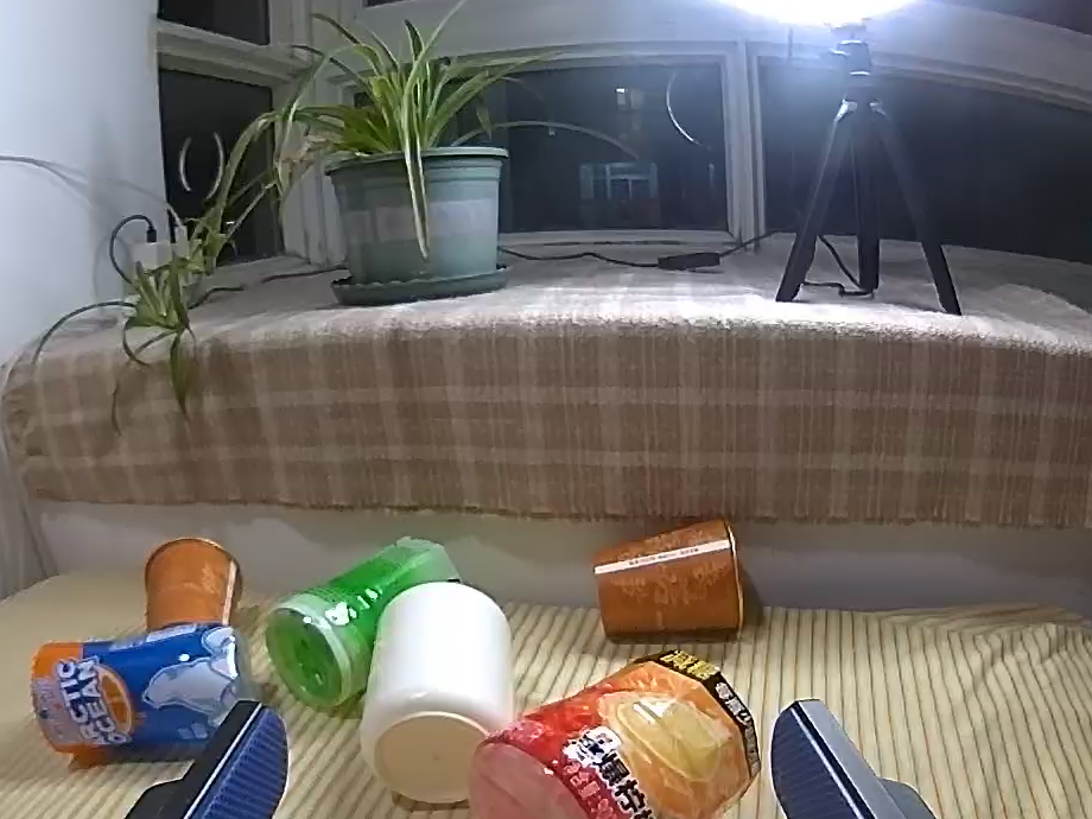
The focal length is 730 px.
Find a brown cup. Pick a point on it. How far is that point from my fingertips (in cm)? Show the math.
Where the fingertips would meet: pixel (537, 710), depth ≈ 12.9 cm
Brown cup: pixel (672, 583), depth ≈ 41.0 cm
Forward = object depth − fingertip depth = 41.0 − 12.9 = 28.1 cm
Right of the fingertips ≈ 7.9 cm
Down from the fingertips ≈ 0.6 cm
Straight-line distance = √(forward² + right² + down²) = √(28.1² + 7.9² + 0.6²) = 29.2 cm
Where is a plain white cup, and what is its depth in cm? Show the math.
Location: (440, 658)
Edge pixels: (369, 680), (514, 706)
Span in pixels = √((514 − 369)² + (706 − 680)²) = 147 px
Physical span ≈ 6.5 cm
Depth = focal length × physical span ÷ span in pixels = 730 × 6.5 ÷ 147 = 32.3 cm
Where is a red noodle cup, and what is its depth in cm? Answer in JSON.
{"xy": [600, 787], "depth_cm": 22.7}
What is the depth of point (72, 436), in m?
0.523
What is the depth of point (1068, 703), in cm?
31.6
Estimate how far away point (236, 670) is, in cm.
34.8
